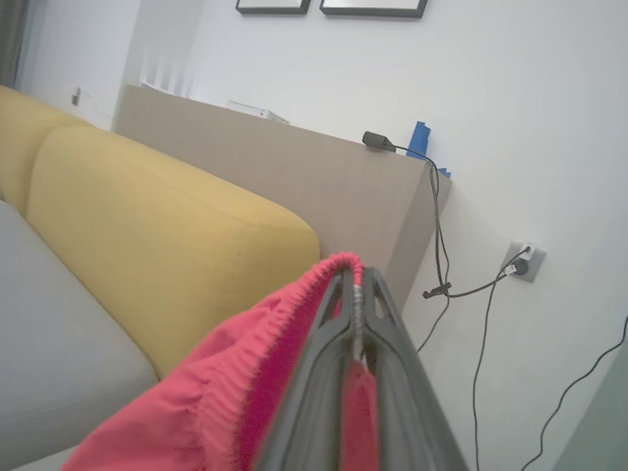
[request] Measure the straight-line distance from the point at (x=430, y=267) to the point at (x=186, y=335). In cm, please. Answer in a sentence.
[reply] The distance of the point at (x=430, y=267) from the point at (x=186, y=335) is about 66.9 cm.
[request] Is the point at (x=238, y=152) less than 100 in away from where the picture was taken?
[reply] yes
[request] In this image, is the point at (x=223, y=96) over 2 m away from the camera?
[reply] no
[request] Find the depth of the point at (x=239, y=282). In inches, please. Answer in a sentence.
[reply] From the lens, the point at (x=239, y=282) is about 25.3 in away.
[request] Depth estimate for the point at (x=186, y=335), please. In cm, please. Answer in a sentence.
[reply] The point at (x=186, y=335) has a depth from the camera of 65.7 cm.
